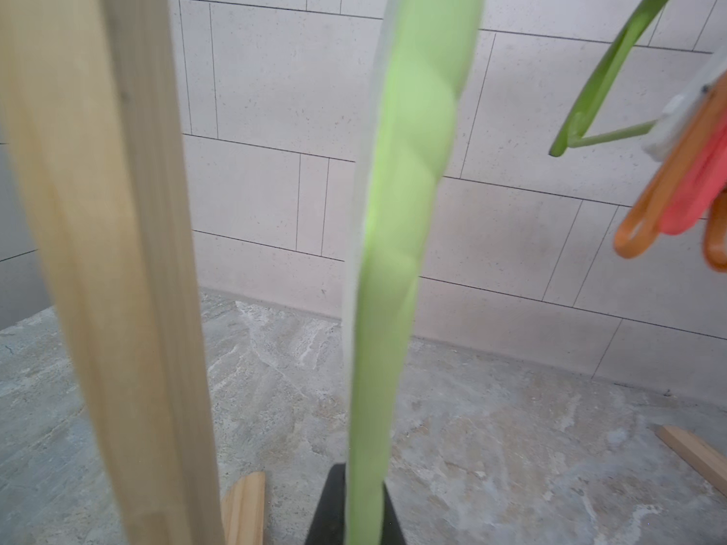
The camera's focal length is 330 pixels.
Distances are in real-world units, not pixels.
line length point (325, 282) to point (208, 55) ... 29.5 cm.
point (325, 282) depth value ... 46.5 cm.
point (699, 16) z distance from camera ... 30.7 cm.
point (346, 160) observed depth ... 40.3 cm.
camera range to point (549, 215) ... 38.4 cm.
front-most of point (211, 224), point (208, 55) ... Point (208, 55).
point (461, 280) depth ... 42.8 cm.
